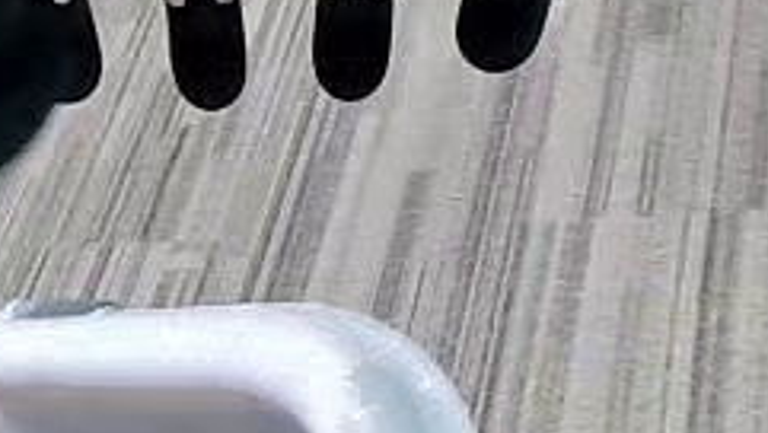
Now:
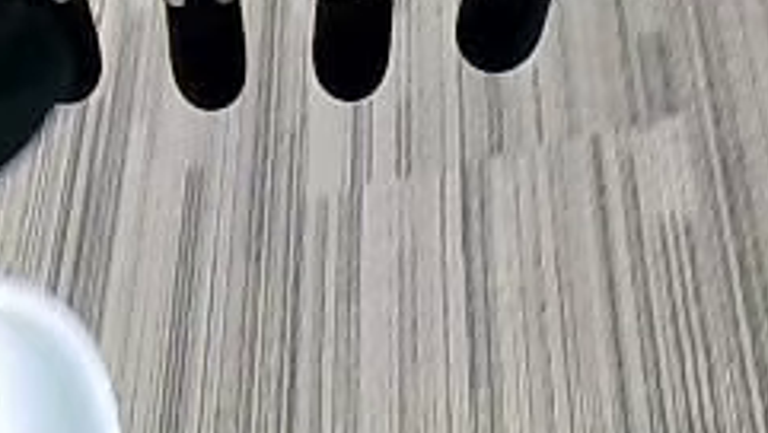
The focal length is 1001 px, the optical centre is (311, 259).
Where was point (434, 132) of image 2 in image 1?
[686, 170]
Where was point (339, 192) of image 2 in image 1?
[569, 217]
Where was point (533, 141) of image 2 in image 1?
out of view
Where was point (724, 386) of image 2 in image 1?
out of view
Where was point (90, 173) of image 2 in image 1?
[315, 159]
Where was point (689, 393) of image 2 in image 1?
out of view
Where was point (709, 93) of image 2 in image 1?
out of view
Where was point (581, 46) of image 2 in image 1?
out of view
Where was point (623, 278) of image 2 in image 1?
out of view
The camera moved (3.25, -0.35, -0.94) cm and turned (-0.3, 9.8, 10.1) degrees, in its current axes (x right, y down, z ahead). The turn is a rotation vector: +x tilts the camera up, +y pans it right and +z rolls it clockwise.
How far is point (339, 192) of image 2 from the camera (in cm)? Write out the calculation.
In image 1: (569, 217)
Lens distortion: small
Without the rotation = (569, 217) rotated by (0.3, -9.8, -10.1) degrees = (382, 184)
Parallax in x = 382 − 339 = 43 px
Pixels from centre = 382 − 311 = 71 px
Depth = (focal length × move right − pixels from centre × move ahead) / parallax = (1001 × 3.25 − 71 × (-0.94)) / 43 = (3253.25 − (-66.74)) / 43 = 3319.99 / 43 = 77.2 cm
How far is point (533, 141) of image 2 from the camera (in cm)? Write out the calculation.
In image 1: out of view, so can't triangulate
Depth by eye ≈ 71.3 cm
